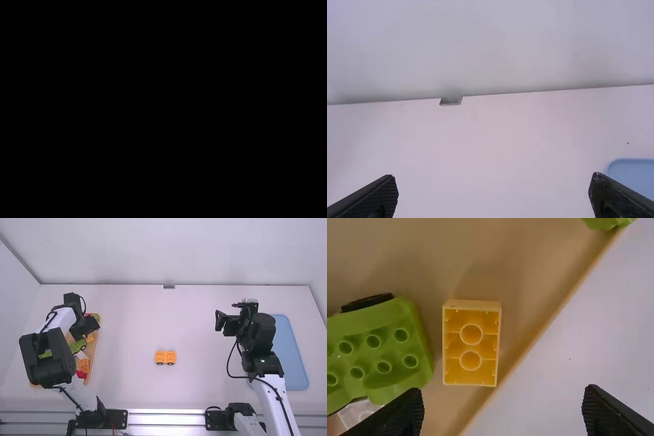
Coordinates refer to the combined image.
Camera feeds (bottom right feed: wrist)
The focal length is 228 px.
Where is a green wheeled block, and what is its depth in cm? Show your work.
Pixel: (373, 349)
Edge pixels: (353, 305), (375, 403)
Span in the image = sqrt((375 - 353)^2 + (403 - 305)^2) = 100 px
Actual span: about 5.8 cm
Depth = focal length * actual span / span in the image = 228 * 5.8 / 100 = 13.2 cm
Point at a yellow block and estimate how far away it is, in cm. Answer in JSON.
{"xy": [470, 343], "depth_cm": 12.9}
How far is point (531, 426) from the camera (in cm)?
17.9
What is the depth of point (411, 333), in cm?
12.8
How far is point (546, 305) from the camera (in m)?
0.150
